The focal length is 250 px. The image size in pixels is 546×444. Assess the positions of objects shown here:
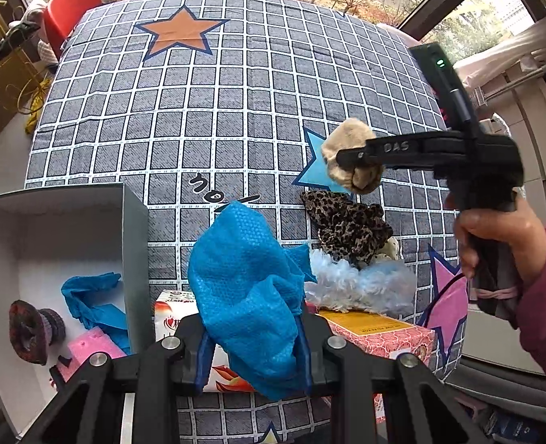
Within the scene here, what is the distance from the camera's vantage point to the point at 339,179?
0.823 ft

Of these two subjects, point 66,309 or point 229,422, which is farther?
point 229,422

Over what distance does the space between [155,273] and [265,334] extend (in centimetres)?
21.5

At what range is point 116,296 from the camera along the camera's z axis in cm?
22.8

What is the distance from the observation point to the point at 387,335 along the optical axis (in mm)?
163

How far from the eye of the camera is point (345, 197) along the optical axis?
29.7 cm

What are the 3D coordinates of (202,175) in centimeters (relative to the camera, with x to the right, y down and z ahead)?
(-8.2, -5.5, 27.9)

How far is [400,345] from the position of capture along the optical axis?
14.9cm

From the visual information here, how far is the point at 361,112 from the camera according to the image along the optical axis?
35.5 cm

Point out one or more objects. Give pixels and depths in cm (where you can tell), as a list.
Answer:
- blue mesh cloth (247, 290)
- dark knitted roll (31, 331)
- checkered bed (220, 92): 30.0 cm
- grey box (135, 217): 19.8 cm

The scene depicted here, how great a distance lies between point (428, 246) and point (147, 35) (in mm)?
585

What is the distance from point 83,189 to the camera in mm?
157

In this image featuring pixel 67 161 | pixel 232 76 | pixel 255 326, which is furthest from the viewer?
pixel 232 76

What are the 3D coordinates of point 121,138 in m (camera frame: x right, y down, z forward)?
(-0.190, -0.109, 0.257)

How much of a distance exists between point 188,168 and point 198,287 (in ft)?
0.72

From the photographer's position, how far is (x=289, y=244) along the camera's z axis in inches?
11.58

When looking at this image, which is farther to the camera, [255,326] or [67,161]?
[67,161]

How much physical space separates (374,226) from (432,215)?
0.681 ft
